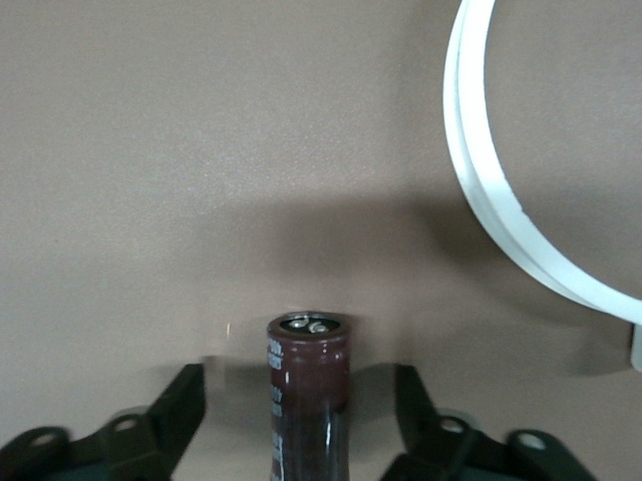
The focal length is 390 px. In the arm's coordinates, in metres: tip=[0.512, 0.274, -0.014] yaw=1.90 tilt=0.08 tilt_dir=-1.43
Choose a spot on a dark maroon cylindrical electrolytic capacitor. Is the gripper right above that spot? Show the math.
Dark maroon cylindrical electrolytic capacitor: pixel (308, 351)
Spot straight below the gripper: (299, 391)
Error right in the image ≈ 0.008 m
Error up in the image ≈ 0.030 m
Image right, in the arm's axes = (cos(yaw), sin(yaw)) = (cos(1.90), sin(1.90)) = (-0.323, 0.946)
Image up, in the arm's axes = (-sin(yaw), cos(yaw)) = (-0.946, -0.323)
Move = error right · image right + error up · image up = 0.008 · (-0.323, 0.946) + 0.030 · (-0.946, -0.323) = (-0.031, -0.002) m
Goal = tip + move = (0.512, 0.274) + (-0.031, -0.002) = (0.481, 0.272) m
Distance to move = √((-0.031)² + (-0.002)²) = 0.031 m
Lined up (within 0.02 m)? 0.031 ≥ 0.02, so no
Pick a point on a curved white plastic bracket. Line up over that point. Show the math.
Curved white plastic bracket: pixel (496, 205)
Spot straight below the gripper: (299, 391)
Error right in the image ≈ 0.067 m
Error up in the image ≈ 0.076 m
Image right, in the arm's axes = (cos(yaw), sin(yaw)) = (cos(1.90), sin(1.90)) = (-0.323, 0.946)
Image up, in the arm's axes = (-sin(yaw), cos(yaw)) = (-0.946, -0.323)
Move = error right · image right + error up · image up = 0.067 · (-0.323, 0.946) + 0.076 · (-0.946, -0.323) = (-0.094, 0.039) m
Goal = tip + move = (0.512, 0.274) + (-0.094, 0.039) = (0.418, 0.313) m
Distance to move = √((-0.094)² + 0.039²) = 0.102 m
Lined up to begin with (within 0.02 m)? 0.102 ≥ 0.02, so no
